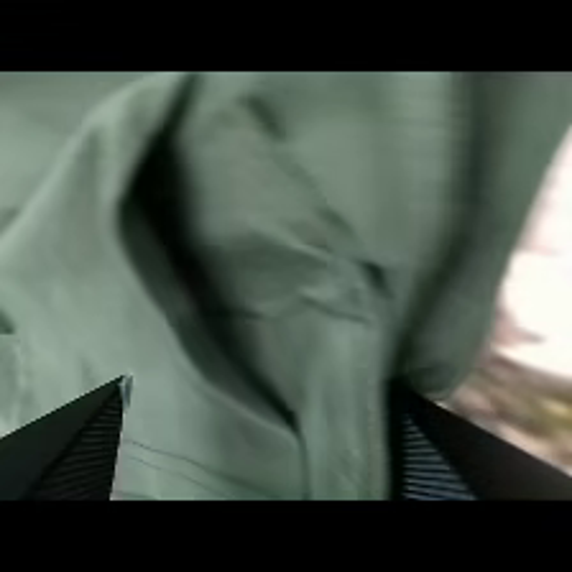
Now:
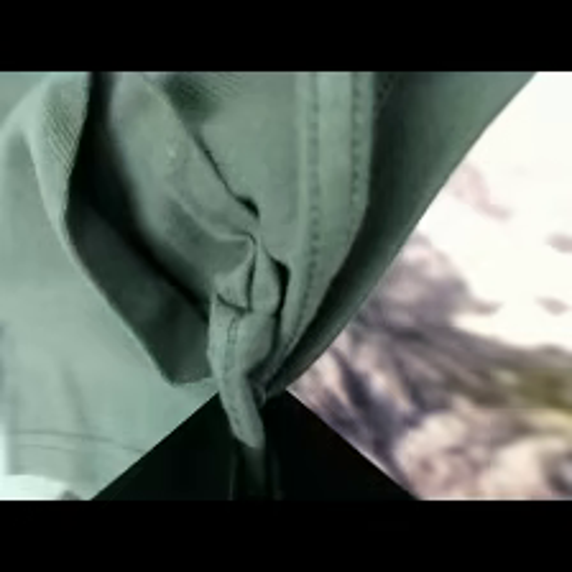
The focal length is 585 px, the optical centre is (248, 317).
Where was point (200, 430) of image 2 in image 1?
on the gripper
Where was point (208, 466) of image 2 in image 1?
on the gripper
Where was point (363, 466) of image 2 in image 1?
on the gripper
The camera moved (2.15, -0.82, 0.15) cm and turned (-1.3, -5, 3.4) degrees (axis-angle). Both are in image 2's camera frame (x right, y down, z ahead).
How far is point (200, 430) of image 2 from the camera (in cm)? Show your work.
In image 1: it moves with the camera, so can't triangulate
Depth by eye ≈ 15.2 cm
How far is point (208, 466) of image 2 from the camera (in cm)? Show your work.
In image 1: it moves with the camera, so can't triangulate
Depth by eye ≈ 13.4 cm
